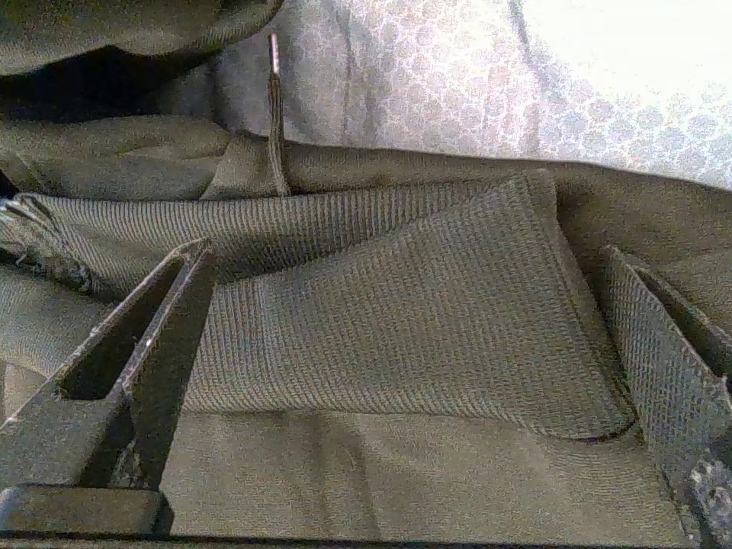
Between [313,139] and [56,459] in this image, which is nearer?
[56,459]

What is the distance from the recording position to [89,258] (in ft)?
0.668

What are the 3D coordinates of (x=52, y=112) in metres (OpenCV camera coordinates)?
(-0.096, -0.050, 0.150)

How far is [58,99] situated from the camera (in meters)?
0.155

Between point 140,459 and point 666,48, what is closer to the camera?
point 140,459

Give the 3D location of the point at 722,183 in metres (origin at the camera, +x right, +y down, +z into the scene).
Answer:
(0.103, -0.026, 0.142)

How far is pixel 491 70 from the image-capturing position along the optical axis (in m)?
0.163

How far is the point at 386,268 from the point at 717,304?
77 mm

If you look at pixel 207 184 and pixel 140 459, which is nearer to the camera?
pixel 140 459

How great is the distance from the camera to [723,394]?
0.239 feet

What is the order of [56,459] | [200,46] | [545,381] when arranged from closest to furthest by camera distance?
1. [56,459]
2. [545,381]
3. [200,46]

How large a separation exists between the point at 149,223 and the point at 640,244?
0.158m

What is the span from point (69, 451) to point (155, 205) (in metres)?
0.124

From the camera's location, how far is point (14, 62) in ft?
0.382

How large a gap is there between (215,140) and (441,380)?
10.6 cm

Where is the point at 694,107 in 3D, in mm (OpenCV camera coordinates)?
(95, -48, 141)

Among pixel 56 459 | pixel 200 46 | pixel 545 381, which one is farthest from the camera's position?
pixel 200 46

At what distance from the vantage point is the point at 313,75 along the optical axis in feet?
0.619

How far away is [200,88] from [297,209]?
3.56 inches

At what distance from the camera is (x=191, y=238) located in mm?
169

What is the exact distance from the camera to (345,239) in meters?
0.147

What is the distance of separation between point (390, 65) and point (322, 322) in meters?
0.100

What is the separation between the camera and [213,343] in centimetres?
14.8
